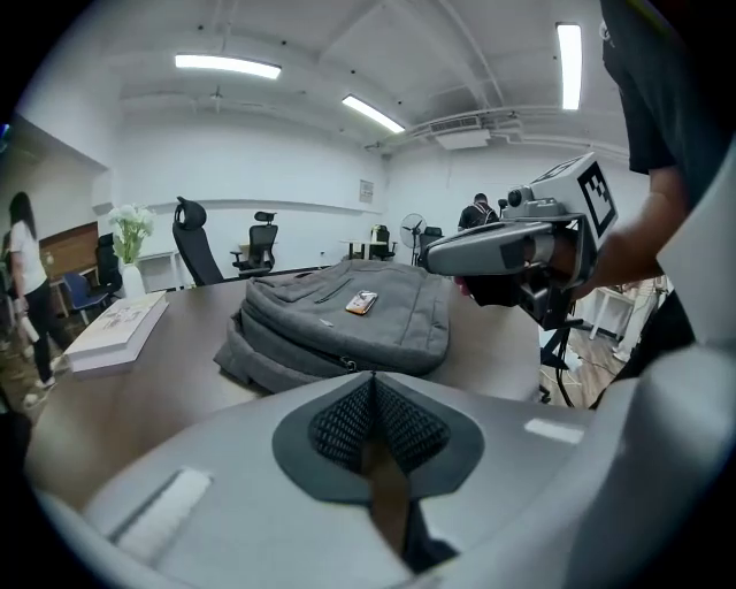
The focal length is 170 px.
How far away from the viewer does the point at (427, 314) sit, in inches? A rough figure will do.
12 inches from the camera.
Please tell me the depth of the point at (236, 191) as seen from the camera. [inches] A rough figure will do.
The camera is 84 inches from the point at (236, 191).
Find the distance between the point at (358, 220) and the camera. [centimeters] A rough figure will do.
Roughly 401 centimeters.
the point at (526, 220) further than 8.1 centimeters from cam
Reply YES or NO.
YES
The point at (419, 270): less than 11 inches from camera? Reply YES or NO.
NO
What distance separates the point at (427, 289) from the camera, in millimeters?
387 millimeters, roughly.
